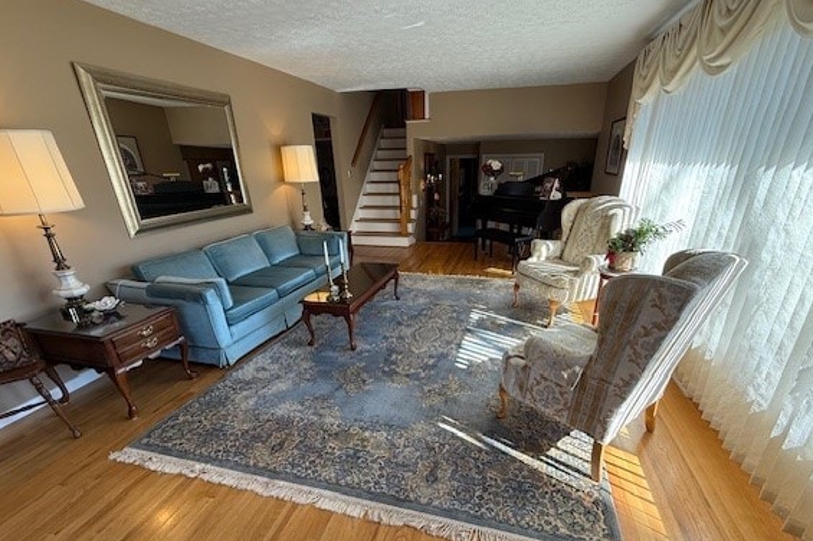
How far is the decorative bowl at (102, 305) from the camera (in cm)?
224.6
